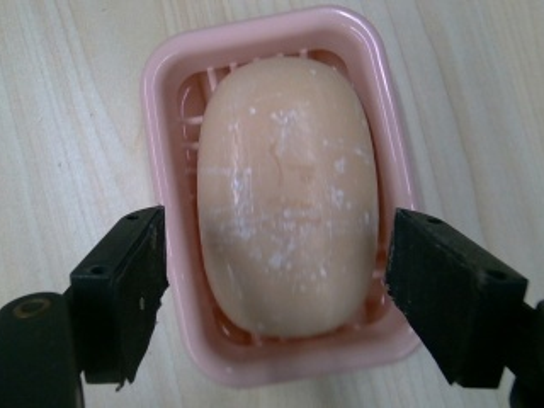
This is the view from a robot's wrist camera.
> How long is the soap bar? Use a full sentence.
The maximum extent of the soap bar is roughly 8.8 centimeters.
> Judging by the image, how wide do you think the soap bar is? Use a full sentence.
Edge to edge, the soap bar spans 5.6 centimeters.
